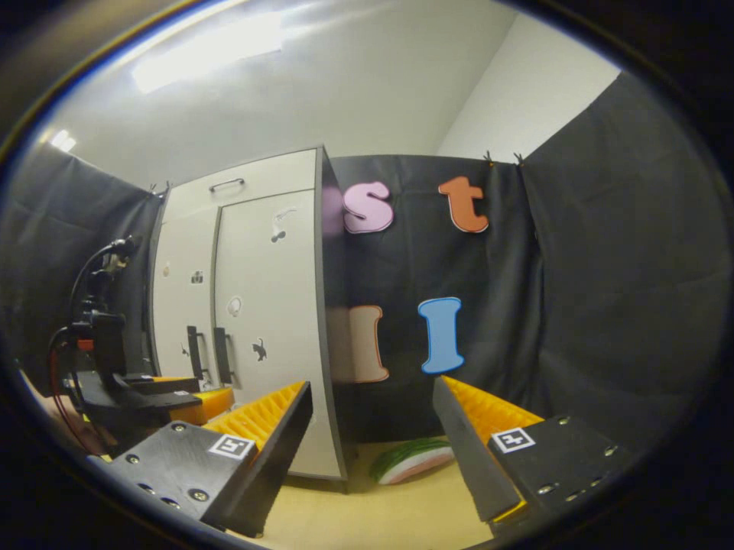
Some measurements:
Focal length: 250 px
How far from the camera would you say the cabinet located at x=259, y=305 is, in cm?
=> ~48.8 cm.
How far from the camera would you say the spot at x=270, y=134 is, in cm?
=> ~175.4 cm.
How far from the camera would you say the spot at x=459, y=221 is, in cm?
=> ~88.2 cm.
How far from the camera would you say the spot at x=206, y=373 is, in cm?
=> ~45.0 cm.
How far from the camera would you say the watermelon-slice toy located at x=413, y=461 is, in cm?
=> ~51.2 cm.
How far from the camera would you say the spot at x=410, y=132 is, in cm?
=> ~193.0 cm.
